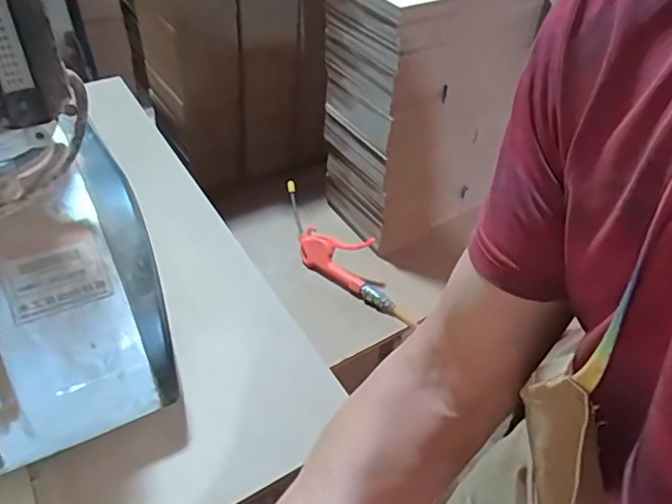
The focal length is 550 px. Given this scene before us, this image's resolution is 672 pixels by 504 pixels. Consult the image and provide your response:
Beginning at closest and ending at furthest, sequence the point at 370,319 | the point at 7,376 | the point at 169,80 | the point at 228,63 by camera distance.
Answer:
the point at 7,376 → the point at 370,319 → the point at 228,63 → the point at 169,80

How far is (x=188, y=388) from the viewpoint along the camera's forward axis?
556mm

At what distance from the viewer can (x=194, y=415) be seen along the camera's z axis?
21.28 inches

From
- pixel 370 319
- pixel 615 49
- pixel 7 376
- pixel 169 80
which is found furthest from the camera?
pixel 169 80

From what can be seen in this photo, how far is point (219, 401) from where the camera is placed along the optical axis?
1.850 feet

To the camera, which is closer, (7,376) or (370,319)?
(7,376)

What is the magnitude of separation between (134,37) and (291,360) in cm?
234.1

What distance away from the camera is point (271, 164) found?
1.007m

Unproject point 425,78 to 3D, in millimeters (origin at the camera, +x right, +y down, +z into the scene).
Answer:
(123, -239, 759)

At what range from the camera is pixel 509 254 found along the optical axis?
1.011ft

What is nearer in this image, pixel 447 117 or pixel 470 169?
pixel 447 117

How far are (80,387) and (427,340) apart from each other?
0.965 ft

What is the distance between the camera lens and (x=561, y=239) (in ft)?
0.921

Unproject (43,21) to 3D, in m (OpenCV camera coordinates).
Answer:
(-0.205, -0.162, 0.387)

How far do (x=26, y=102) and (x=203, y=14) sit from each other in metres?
0.493

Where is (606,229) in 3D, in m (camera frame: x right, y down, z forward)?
(0.118, -0.010, 0.241)

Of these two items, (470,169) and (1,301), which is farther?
(470,169)

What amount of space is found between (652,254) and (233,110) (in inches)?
36.43

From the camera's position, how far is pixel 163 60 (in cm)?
101.8

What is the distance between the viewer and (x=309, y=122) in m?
1.003

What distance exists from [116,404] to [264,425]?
0.147 meters

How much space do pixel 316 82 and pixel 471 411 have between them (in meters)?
0.725

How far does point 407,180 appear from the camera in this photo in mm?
868
